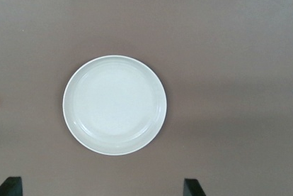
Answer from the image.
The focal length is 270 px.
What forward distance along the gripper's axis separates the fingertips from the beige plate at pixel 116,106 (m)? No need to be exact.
The beige plate at pixel 116,106: 0.38m.
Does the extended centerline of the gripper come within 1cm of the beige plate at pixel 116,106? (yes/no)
No.
